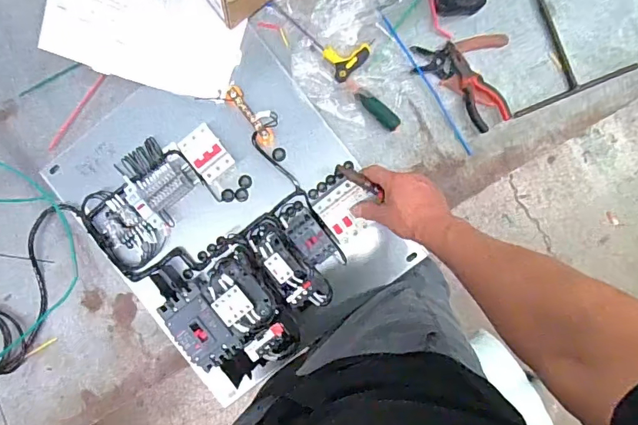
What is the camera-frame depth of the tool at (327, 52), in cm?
73.3
